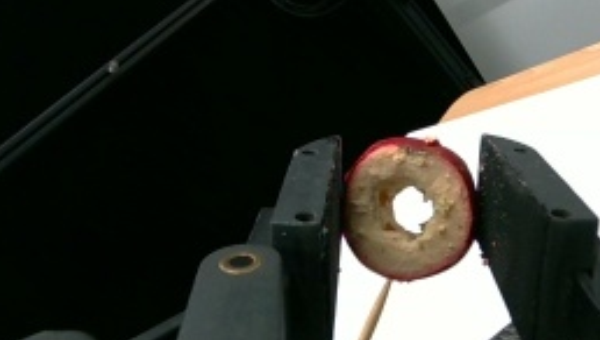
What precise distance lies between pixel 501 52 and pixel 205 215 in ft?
3.660

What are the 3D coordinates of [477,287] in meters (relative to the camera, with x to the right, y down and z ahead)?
(0.106, 0.070, 0.293)

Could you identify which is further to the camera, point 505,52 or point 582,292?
point 505,52

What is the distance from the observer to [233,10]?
53.32 inches

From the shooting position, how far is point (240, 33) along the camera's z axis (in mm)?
1357

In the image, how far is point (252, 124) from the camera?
53.23 inches

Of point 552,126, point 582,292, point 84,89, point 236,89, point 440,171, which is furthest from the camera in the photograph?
point 236,89

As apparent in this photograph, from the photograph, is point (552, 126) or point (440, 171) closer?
point (440, 171)

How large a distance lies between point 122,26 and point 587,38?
4.251 feet

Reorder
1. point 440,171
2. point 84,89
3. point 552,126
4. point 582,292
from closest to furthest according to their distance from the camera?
point 582,292 → point 440,171 → point 552,126 → point 84,89

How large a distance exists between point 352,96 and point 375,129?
12.2cm

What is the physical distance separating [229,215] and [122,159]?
0.281m

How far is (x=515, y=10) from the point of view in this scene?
5.007 ft

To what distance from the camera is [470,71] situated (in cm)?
148.9

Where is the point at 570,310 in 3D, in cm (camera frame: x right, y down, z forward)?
(3.9, 2.0, 6.8)

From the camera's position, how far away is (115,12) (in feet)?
3.975

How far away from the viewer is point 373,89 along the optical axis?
5.006ft

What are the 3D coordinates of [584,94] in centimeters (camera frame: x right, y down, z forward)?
(22.0, -5.8, 36.2)

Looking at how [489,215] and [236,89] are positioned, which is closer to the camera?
[489,215]

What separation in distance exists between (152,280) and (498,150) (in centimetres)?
120.6

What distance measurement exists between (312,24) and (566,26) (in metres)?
0.780

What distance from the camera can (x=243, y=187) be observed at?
132.3 cm

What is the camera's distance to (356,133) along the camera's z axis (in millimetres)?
1489
